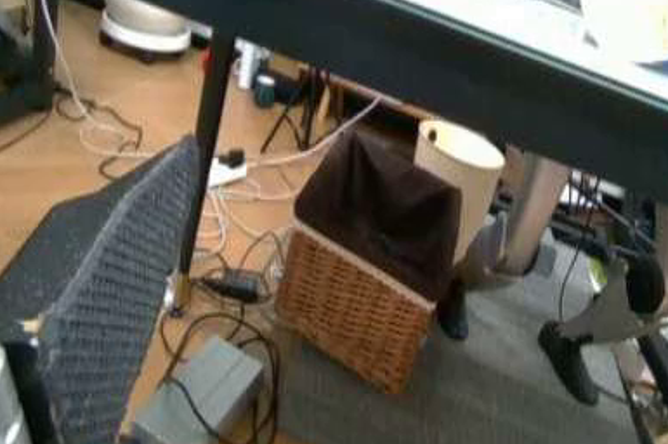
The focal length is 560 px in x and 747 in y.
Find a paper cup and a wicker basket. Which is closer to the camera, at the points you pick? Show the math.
Paper cup: pixel (451, 153), depth ≈ 146.6 cm
Wicker basket: pixel (344, 304), depth ≈ 111.2 cm
Depths: 111.2 < 146.6
Closer: wicker basket
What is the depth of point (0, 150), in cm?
161.6
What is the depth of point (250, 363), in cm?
118.6
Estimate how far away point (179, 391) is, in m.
1.074
